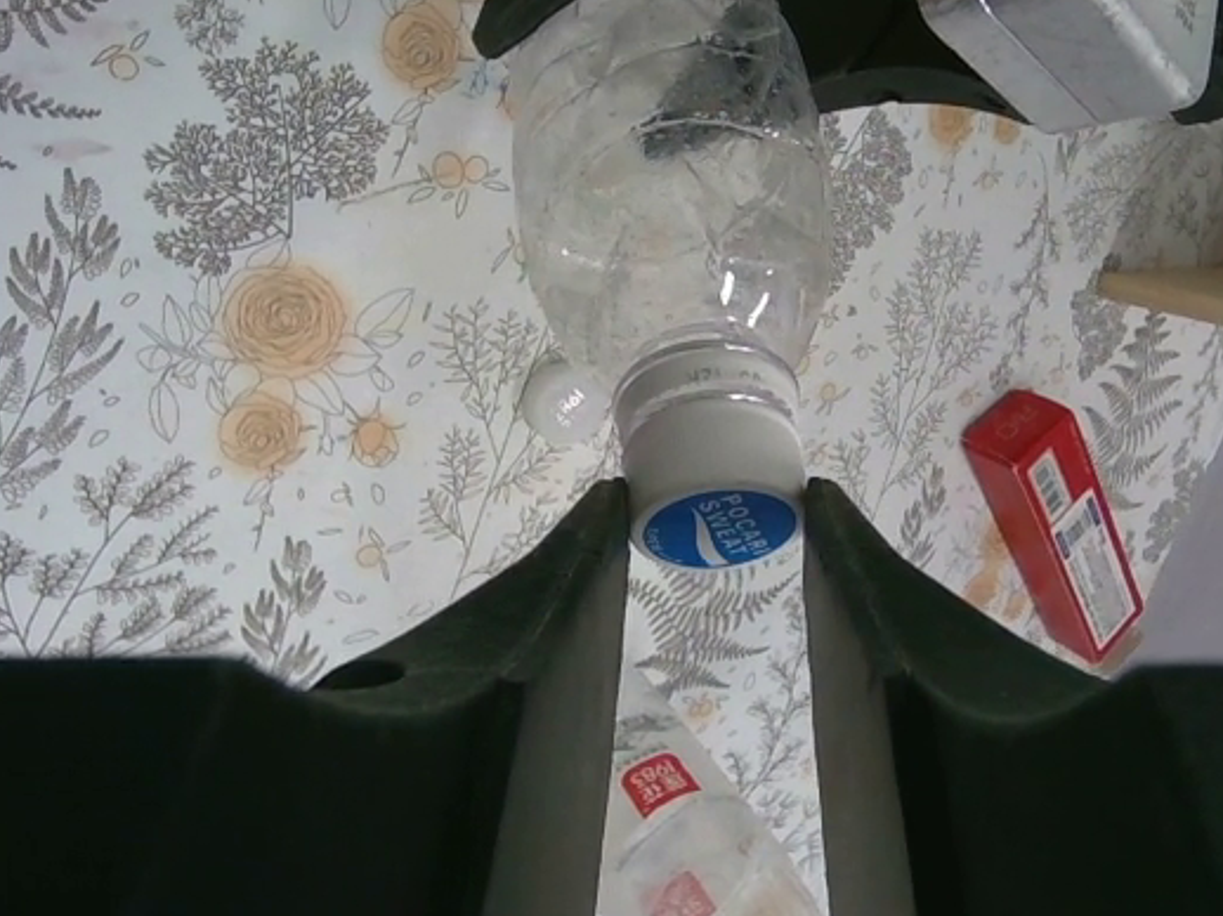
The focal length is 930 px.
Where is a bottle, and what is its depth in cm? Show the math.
Location: (669, 147)
Edge pixels: (531, 279), (828, 211)
Apparent size = sqrt((828 - 531)**2 + (279 - 211)**2) = 305 px
True size ~ 6.0 cm
Depth = focal length * true size / apparent size = 930 * 6.0 / 305 = 18.3 cm
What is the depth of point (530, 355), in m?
0.371
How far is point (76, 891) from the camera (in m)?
0.030
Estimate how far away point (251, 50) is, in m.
0.294
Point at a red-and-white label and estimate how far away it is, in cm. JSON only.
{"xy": [655, 782], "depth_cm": 34.2}
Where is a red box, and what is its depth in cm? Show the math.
Location: (1025, 452)
Edge pixels: (1010, 547), (1105, 505)
Apparent size = sqrt((1105 - 1010)**2 + (547 - 505)**2) = 104 px
True size ~ 5.8 cm
Depth = focal length * true size / apparent size = 930 * 5.8 / 104 = 51.9 cm
